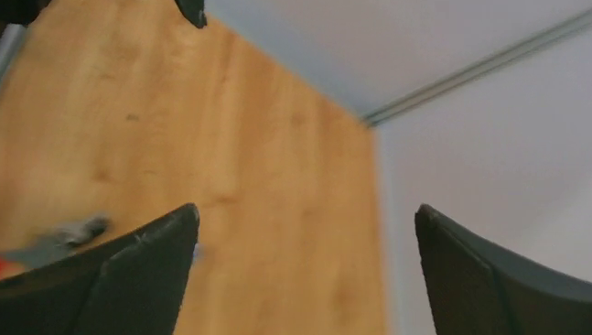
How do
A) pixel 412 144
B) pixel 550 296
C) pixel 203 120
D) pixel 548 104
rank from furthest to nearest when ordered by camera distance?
pixel 412 144 → pixel 548 104 → pixel 203 120 → pixel 550 296

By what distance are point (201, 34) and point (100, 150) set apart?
0.285 metres

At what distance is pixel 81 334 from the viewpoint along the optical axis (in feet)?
0.265

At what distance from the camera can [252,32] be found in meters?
0.754

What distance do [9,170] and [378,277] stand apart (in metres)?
0.638

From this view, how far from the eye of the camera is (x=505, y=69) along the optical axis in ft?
2.712

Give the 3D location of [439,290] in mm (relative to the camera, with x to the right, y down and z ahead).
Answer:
(43, 37, 116)

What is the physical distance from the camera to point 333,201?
30.43 inches

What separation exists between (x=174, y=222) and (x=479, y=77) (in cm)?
88.6

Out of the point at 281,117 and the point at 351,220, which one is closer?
the point at 281,117

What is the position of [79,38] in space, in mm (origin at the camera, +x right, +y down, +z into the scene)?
(-269, -160, 503)

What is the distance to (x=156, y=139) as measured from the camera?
534mm

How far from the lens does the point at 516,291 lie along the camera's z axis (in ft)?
0.232

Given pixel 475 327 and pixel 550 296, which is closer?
pixel 550 296

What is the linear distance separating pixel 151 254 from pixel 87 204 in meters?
0.383

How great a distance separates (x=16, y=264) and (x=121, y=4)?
0.370 m

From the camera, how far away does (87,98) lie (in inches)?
19.09

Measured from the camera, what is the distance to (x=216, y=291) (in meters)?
0.522

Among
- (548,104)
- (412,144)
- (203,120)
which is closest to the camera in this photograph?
(203,120)

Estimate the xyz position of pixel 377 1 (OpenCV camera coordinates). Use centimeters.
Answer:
(14.9, -30.4, 70.7)

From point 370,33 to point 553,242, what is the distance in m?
0.510

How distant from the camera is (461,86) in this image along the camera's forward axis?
884 mm

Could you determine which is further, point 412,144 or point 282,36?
point 412,144
